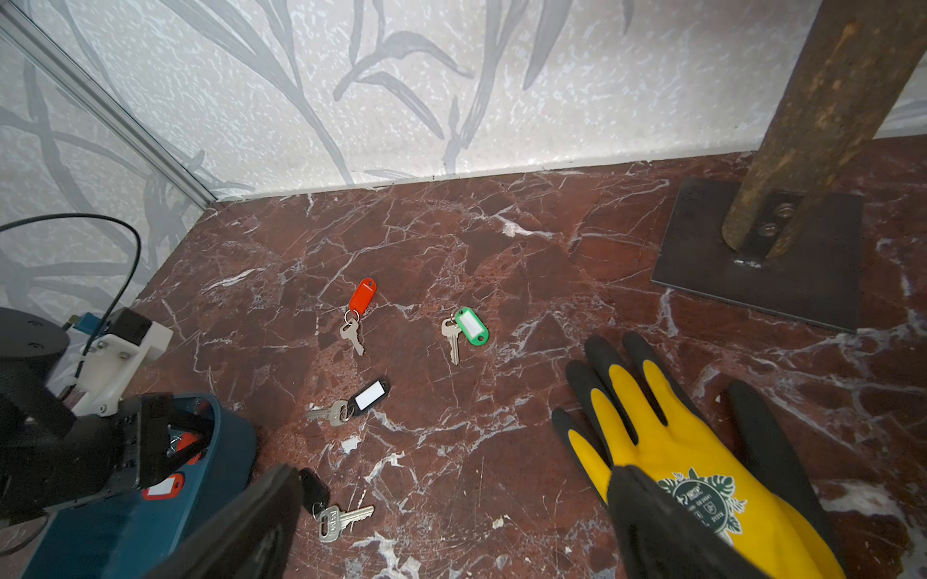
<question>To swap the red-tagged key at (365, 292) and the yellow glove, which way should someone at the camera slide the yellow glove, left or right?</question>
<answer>left</answer>
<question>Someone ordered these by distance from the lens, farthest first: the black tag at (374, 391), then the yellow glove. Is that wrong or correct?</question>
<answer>correct</answer>
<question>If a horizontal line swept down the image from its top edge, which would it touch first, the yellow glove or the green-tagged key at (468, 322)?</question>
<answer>the green-tagged key</answer>
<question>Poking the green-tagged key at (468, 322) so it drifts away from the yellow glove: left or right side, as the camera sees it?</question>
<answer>right</answer>
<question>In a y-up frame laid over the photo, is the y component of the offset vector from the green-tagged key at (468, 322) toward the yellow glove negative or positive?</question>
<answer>negative</answer>
